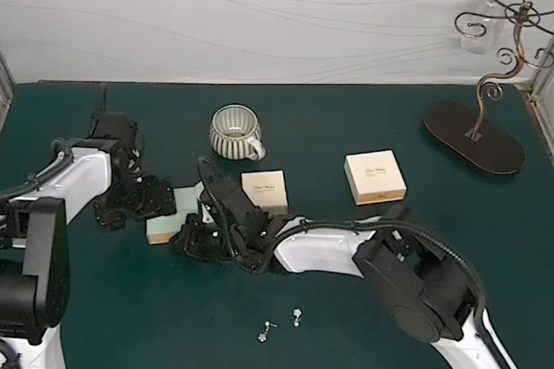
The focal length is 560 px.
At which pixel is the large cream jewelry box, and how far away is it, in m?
(374, 178), 1.048 m
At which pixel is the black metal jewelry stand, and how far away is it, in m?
(459, 128), 1.136 m
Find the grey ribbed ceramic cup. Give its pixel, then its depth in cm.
(240, 137), 105.5 cm
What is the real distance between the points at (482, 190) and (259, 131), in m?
0.450
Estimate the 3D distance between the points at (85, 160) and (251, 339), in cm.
40.4
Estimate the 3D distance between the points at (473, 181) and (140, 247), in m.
0.653
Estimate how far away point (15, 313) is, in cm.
52.1
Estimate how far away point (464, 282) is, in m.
0.611
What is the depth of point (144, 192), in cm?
90.4
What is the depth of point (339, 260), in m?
0.649
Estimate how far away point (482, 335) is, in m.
0.610
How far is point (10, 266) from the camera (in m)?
0.537
